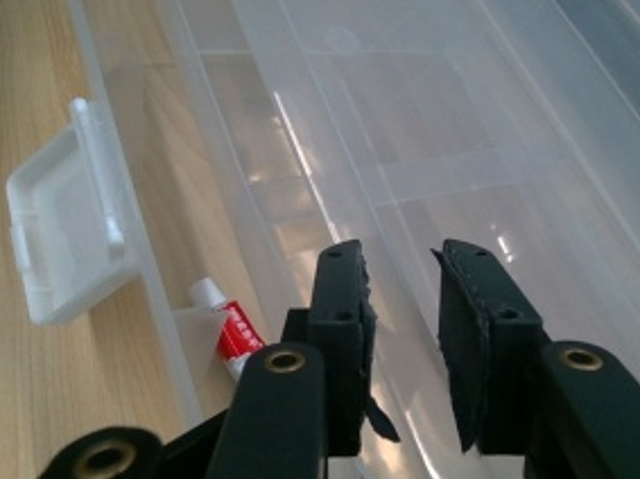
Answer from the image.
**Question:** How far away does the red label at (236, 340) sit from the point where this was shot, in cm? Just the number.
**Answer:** 23.7

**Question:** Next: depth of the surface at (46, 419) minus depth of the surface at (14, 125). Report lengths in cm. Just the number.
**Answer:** -6.8

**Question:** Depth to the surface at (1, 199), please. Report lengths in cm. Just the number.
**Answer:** 26.1

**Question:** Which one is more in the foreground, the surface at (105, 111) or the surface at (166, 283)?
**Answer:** surface at (105, 111)

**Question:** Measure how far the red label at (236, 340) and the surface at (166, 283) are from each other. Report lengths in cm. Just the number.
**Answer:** 5.4

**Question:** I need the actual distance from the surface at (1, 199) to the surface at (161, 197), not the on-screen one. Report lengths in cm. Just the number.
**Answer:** 7.6

